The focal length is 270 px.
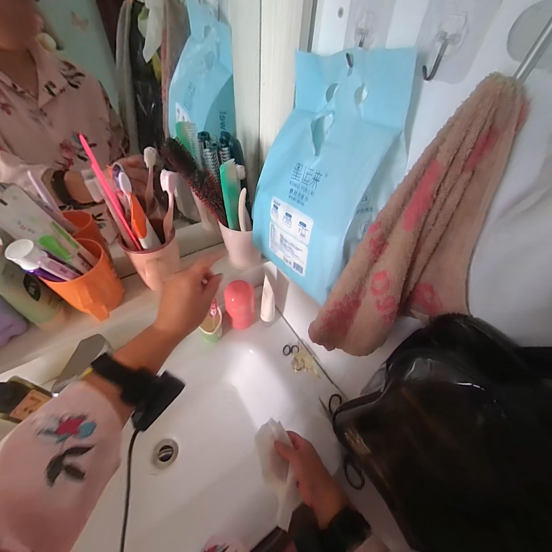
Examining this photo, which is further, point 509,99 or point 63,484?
point 63,484

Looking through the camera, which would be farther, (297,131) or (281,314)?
(281,314)

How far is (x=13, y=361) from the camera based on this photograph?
1.306 ft

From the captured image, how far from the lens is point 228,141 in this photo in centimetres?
43.9

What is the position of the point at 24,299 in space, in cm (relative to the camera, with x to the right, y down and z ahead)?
(-35.3, 3.3, 37.2)

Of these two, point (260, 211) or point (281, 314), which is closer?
point (260, 211)

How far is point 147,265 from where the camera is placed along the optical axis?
412mm

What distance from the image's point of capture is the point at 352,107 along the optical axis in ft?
0.953

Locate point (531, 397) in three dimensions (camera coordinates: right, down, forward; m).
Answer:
(0.242, 0.115, 0.252)

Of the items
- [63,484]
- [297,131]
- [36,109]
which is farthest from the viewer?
[36,109]

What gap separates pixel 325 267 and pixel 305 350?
42.3 cm

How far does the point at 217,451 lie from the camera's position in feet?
2.164

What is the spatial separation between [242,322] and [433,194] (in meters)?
0.572

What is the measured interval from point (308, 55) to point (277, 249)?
24.2cm

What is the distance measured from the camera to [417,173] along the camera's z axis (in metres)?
0.222

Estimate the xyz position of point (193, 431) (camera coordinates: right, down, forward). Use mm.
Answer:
(-213, 403, 690)

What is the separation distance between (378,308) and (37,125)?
0.911 m

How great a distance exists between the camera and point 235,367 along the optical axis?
73.0 centimetres

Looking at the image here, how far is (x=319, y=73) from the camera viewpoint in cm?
31.8

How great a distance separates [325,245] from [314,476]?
1.223 feet

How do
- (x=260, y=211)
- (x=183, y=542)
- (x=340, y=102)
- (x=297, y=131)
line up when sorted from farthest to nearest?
(x=183, y=542), (x=260, y=211), (x=297, y=131), (x=340, y=102)

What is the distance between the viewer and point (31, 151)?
679 millimetres

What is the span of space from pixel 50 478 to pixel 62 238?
0.290 metres
